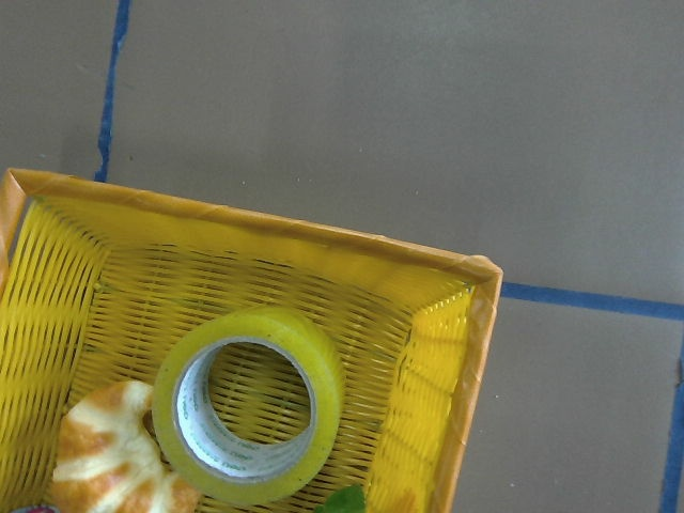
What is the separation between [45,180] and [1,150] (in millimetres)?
116

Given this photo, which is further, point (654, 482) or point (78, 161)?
point (78, 161)

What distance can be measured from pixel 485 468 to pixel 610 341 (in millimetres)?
114

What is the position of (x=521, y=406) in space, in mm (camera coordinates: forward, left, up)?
(319, -115, -98)

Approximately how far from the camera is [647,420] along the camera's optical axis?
311 mm

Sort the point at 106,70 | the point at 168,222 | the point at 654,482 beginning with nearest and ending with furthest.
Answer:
the point at 168,222 < the point at 654,482 < the point at 106,70

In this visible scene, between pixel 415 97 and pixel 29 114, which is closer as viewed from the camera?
pixel 415 97

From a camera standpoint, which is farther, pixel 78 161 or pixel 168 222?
pixel 78 161

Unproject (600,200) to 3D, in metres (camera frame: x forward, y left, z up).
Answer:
(0.316, -0.164, 0.035)

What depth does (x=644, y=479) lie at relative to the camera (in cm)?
31.1

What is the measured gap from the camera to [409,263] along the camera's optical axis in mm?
267

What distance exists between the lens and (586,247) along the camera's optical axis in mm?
317

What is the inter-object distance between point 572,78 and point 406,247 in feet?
0.553

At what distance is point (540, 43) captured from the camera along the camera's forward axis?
321mm

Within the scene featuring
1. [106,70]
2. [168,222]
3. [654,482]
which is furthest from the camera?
[106,70]

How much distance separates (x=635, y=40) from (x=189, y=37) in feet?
0.973

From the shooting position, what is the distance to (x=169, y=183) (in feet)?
1.131

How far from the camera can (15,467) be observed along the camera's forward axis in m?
0.315

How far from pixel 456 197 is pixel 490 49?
0.099 metres

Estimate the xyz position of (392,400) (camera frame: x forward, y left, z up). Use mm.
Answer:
(318, -32, -94)

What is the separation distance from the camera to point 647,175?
314 mm

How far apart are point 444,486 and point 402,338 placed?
91mm

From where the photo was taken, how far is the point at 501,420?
0.320 metres
